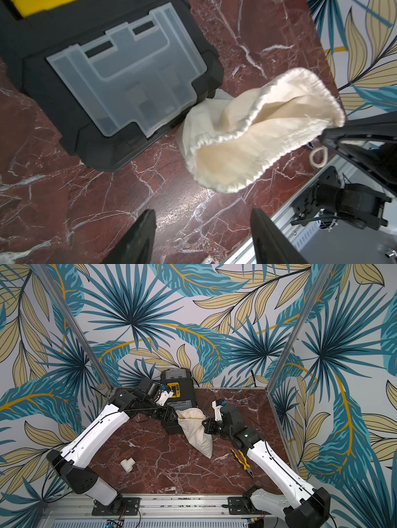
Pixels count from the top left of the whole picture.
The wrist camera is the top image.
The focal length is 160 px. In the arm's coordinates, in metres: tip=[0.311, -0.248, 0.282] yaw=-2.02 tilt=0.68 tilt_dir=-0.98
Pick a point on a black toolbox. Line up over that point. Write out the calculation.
Black toolbox: at (120, 79)
Going straight down, the gripper lands at: (154, 162)
Error right in the image ~ -0.054 m
Error up in the image ~ 0.097 m
Image right, in the arm's axes = (cos(yaw), sin(yaw)) = (cos(-2.02), sin(-2.02)) = (-0.434, -0.901)
Image up, in the arm's axes = (-sin(yaw), cos(yaw)) = (0.901, -0.434)
Move = error right * image right + error up * image up = -0.054 * (-0.434, -0.901) + 0.097 * (0.901, -0.434) = (0.111, 0.007) m
New position = tip + move = (0.311, -0.248) + (0.111, 0.007) = (0.422, -0.241) m
Distance to move = sqrt(0.111**2 + 0.007**2) = 0.111 m
Lined up before the move (within 0.02 m)? 0.111 >= 0.02, so no
